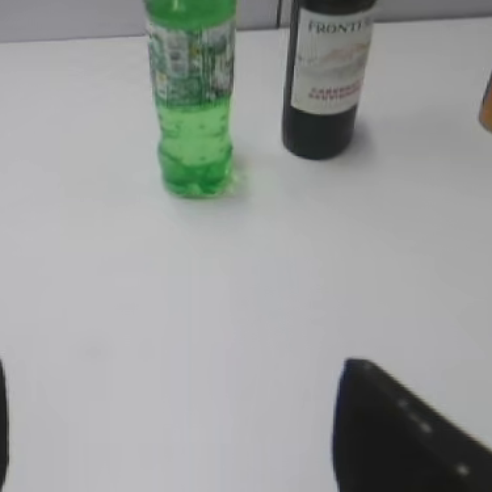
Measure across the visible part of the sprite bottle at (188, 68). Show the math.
Real span ≈ 5.9 cm
Edge pixels: (150, 68), (234, 68)
Span in the image = 234 - 150 = 84 px
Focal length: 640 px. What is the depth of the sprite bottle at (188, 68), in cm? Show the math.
Distance from the camera = focal length · real span / span in the image = 640 · 5.9 / 84 = 45.0 cm
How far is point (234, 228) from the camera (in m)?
0.510
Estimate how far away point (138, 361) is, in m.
0.428
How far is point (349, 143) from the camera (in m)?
0.577
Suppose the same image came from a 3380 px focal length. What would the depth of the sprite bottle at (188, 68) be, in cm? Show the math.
Distance from the camera = focal length · real span / span in the image = 3380 · 5.9 / 84 = 237.4 cm
